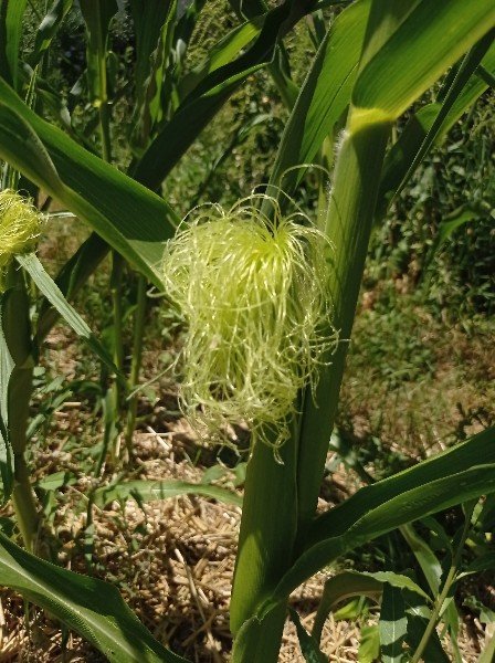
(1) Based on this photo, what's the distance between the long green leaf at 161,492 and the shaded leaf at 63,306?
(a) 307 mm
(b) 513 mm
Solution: a
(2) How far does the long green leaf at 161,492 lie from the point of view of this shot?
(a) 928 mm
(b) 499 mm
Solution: a
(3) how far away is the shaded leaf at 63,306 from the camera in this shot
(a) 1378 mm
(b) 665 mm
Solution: b
